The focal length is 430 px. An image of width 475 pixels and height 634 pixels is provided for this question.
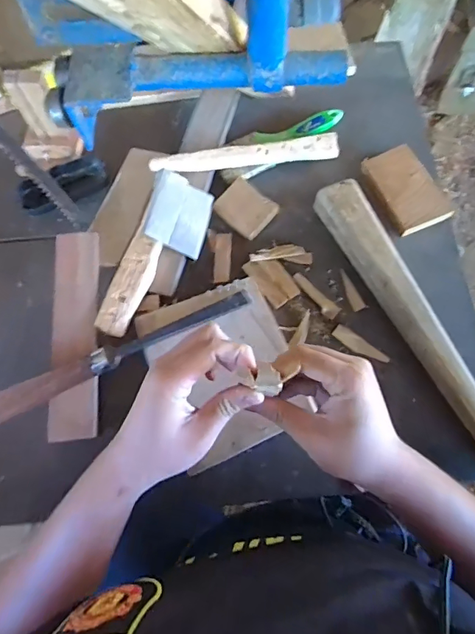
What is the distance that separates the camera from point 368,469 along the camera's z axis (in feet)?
1.12

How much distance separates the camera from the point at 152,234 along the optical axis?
0.52 metres

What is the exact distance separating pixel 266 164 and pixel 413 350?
304 millimetres

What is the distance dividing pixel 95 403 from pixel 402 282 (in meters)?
0.36

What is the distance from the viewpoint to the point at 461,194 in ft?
4.45

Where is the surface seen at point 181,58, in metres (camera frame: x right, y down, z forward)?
(-0.045, -0.209, 0.337)

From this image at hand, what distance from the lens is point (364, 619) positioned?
23.4 cm

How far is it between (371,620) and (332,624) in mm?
20

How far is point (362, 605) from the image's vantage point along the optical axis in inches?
9.54

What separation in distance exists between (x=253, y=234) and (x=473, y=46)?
1.06 m

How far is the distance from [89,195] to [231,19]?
32.5cm

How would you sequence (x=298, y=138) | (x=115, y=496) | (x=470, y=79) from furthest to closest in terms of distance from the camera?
(x=470, y=79)
(x=298, y=138)
(x=115, y=496)

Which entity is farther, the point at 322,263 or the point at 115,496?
the point at 322,263

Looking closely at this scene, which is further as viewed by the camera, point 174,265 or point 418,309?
point 174,265

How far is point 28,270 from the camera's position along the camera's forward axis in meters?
0.56

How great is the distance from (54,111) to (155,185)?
191mm

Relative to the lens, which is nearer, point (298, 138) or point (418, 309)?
point (418, 309)

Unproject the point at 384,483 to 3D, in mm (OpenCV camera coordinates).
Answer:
(115, 128, 340)

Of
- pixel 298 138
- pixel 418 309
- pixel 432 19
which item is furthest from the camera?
pixel 432 19

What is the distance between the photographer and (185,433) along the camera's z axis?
332 mm

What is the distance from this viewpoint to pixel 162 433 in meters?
0.33

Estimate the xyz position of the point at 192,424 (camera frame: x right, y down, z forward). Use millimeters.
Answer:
(-33, 79, 337)

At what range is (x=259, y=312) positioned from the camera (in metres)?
0.49
